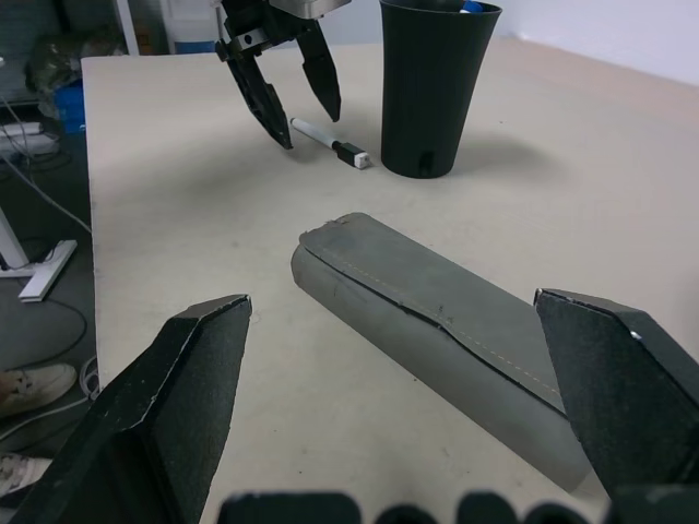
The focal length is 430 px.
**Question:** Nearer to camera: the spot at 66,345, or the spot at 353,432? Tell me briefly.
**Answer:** It's the spot at 353,432.

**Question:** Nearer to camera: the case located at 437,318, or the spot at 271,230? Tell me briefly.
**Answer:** It's the case located at 437,318.

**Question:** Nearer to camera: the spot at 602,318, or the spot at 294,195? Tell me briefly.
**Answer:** It's the spot at 602,318.

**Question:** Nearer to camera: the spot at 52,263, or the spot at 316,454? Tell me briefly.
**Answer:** It's the spot at 316,454.

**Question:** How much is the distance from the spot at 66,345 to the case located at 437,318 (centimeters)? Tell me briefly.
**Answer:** Around 123.5 cm, point to point.

